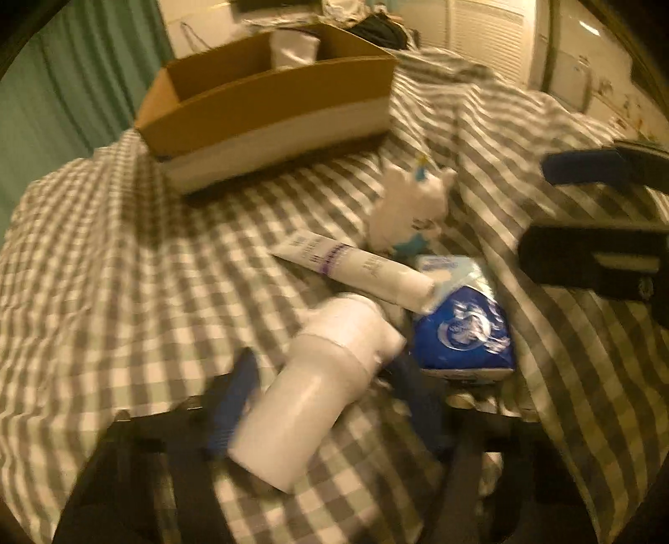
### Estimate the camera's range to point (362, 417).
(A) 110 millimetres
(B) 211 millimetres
(A)

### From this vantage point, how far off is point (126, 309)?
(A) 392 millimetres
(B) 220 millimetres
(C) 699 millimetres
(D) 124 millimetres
(D)

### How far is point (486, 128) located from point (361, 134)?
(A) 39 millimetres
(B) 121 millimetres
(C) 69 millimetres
(B)

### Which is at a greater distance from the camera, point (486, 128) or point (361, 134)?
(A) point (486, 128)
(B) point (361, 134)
(B)

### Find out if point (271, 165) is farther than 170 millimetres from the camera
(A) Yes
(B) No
(A)

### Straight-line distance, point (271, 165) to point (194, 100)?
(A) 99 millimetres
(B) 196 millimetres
(A)

